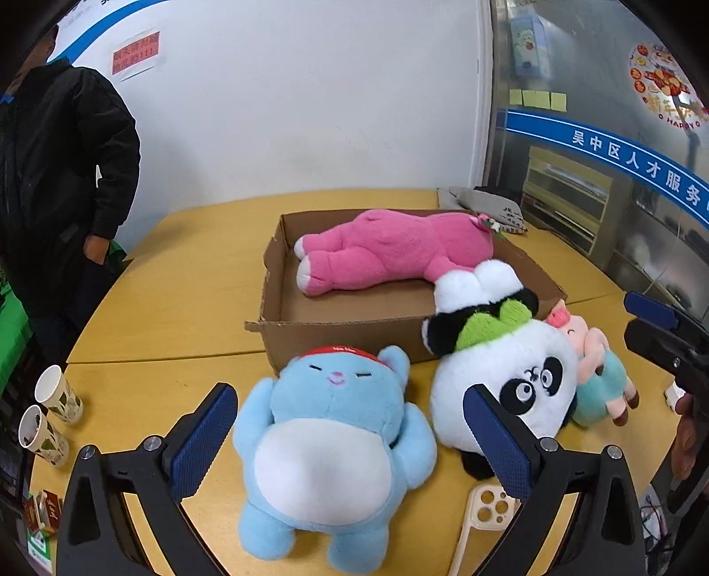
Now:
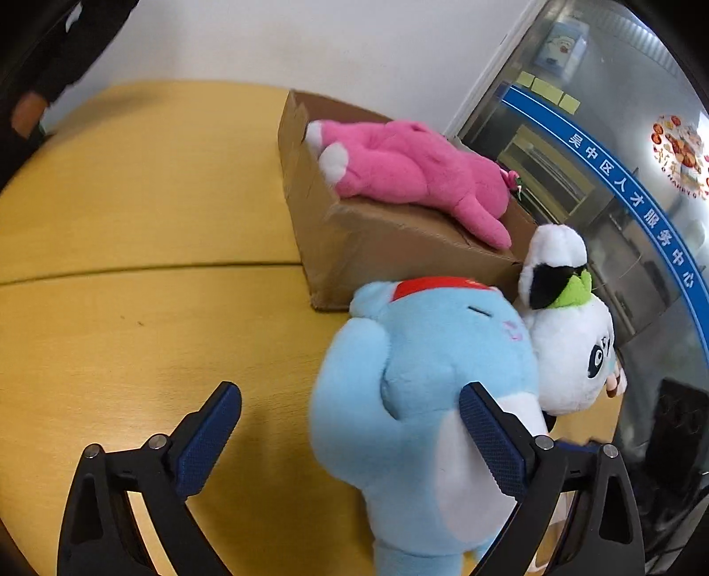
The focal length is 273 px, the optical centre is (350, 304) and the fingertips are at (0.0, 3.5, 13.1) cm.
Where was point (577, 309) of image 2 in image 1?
[484, 346]
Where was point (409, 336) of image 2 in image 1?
[275, 387]
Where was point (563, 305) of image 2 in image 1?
[467, 346]
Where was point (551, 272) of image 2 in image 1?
[447, 318]
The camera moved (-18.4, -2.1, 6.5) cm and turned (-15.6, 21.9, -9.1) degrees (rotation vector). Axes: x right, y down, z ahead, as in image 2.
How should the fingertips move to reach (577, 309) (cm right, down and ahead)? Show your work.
In image 1: (484, 346)
Lens distortion: too large to triangulate
Depth by eye ≈ 18.1 cm
Right of the camera ≈ 20.2 cm
Down from the camera ≈ 0.4 cm
Offset = (right, down, depth) - fingertips = (20.2, 0.4, 18.1) - (0.0, 3.5, 13.1) = (20.2, -3.1, 5.0) cm
Between the fingers? no
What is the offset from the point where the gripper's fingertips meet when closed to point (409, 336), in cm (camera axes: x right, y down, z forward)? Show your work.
In image 1: (275, 387)
Lens distortion: small
With the camera's turn undone = (275, 387) rotated by (15.6, -21.9, 9.1) degrees = (140, 295)
Disparity in x = 140 - 409 = -269 px
Pixels from centre = 140 - 350 = -210 px
Depth = (focal length * move right - pixels from centre * move ahead) / disparity = (273 * (-18.4) - (-210) * 6.5) / (-269) = (-5023.2 - (-1365)) / (-269) = -3658.2 / (-269) = 13.6 cm
Right of the camera = (x - centre x) * depth / focal length = (409 - 350) * 13.6 / 273 = 2.9 cm
Down from the camera = (y - centre y) * depth / focal length = (336 - 304) * 13.6 / 273 = 1.6 cm
Offset = (right, down, depth) - fingertips = (2.9, 1.6, 13.6) - (0.0, 3.5, 13.1) = (2.9, -1.9, 0.5) cm
Between the fingers? maybe
